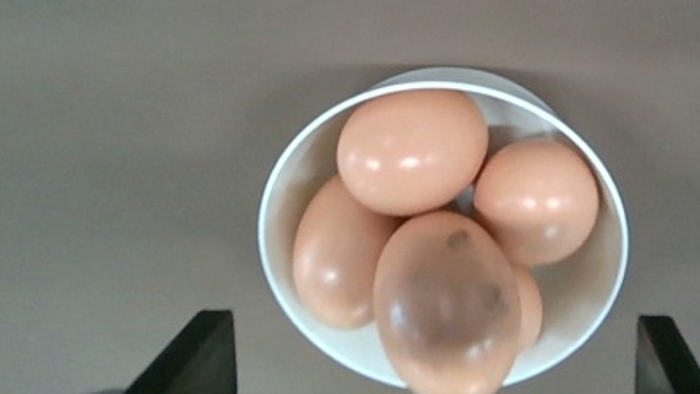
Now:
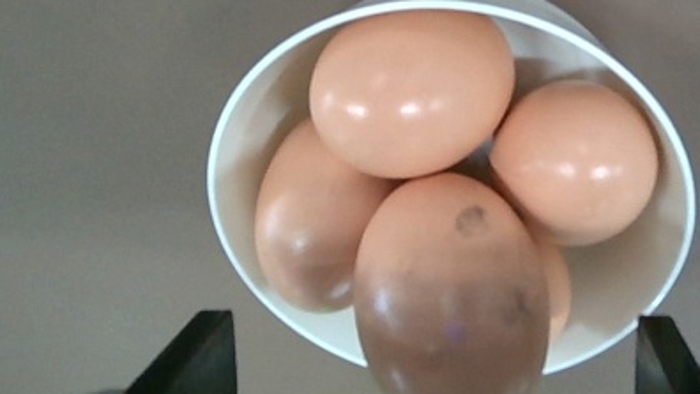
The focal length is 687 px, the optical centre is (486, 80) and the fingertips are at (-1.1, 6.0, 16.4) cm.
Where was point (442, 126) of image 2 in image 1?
[435, 174]
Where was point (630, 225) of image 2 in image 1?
[584, 249]
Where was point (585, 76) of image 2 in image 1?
[544, 136]
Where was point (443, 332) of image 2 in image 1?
[441, 320]
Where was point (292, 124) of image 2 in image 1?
[320, 183]
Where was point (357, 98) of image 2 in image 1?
[373, 155]
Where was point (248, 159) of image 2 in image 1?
[288, 212]
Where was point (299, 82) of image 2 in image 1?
[325, 150]
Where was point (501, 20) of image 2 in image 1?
[476, 95]
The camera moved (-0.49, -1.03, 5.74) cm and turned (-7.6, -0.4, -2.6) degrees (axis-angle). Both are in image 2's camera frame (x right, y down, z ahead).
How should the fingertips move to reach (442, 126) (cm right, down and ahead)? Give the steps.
Same point in image 1: (435, 174)
Lens distortion: small
Without the rotation = (435, 174) rotated by (7.6, 0.4, 2.6) degrees = (438, 80)
Parallax in y = 80 - 126 = -46 px
Pixels from centre = 80 - 80 = 0 px
Depth = (focal length · move down - pixels from centre · move ahead) / parallax = (687 · (-1.03) - 0 · 5.74) / (-46) = (-707.61 - 0) / (-46) = -707.61 / (-46) = 15.4 cm
Right of the camera = (x - centre x) · depth / focal length = (442 - 486) · 15.4 / 687 = -1.0 cm
Down from the camera = (y - centre y) · depth / focal length = (126 - 80) · 15.4 / 687 = 1.0 cm
Offset = (right, down, depth) - fingertips = (-1.0, 1.0, 15.4) - (-1.1, 6.0, 16.4) = (0.1, -5.0, -1.0) cm
Between the fingers? no
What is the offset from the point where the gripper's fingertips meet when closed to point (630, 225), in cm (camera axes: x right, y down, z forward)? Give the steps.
Same point in image 1: (584, 249)
Lens distortion: small
Without the rotation = (584, 249) rotated by (7.6, 0.4, 2.6) degrees = (581, 159)
Parallax in y = 159 - 225 = -66 px
Pixels from centre = 159 - 80 = 79 px
Depth = (focal length · move down - pixels from centre · move ahead) / parallax = (687 · (-1.03) - 79 · 5.74) / (-66) = (-707.61 - 453.46) / (-66) = -1161.07 / (-66) = 17.6 cm
Right of the camera = (x - centre x) · depth / focal length = (630 - 486) · 17.6 / 687 = 3.7 cm
Down from the camera = (y - centre y) · depth / focal length = (225 - 80) · 17.6 / 687 = 3.7 cm
Offset = (right, down, depth) - fingertips = (3.7, 3.7, 17.6) - (-1.1, 6.0, 16.4) = (4.8, -2.3, 1.2) cm
Between the fingers? no
